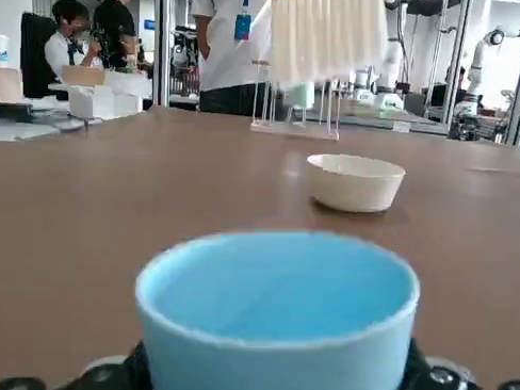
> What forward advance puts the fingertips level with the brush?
21.2cm
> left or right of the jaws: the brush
right
